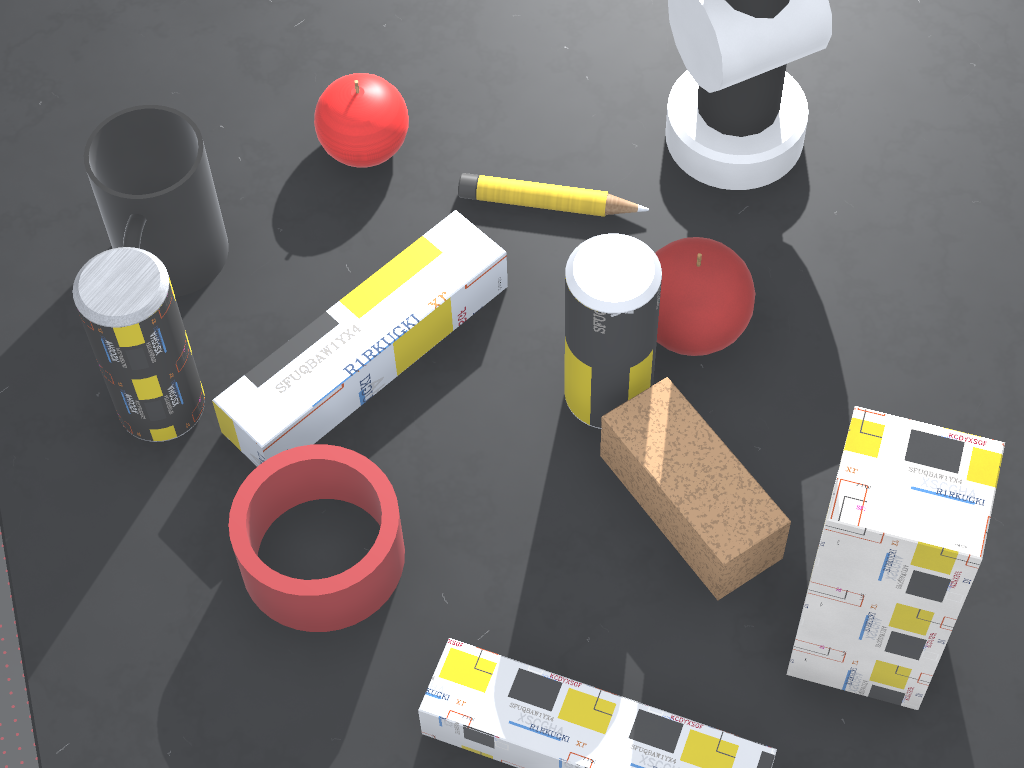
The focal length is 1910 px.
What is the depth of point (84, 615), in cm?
109.1
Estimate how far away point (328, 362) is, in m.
1.131
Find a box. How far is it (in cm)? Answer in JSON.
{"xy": [363, 341], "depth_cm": 113.9}
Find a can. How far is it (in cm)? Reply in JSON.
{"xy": [140, 342], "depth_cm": 105.5}
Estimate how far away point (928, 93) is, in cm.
127.9
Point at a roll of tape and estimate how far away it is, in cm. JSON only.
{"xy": [299, 486], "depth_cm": 110.9}
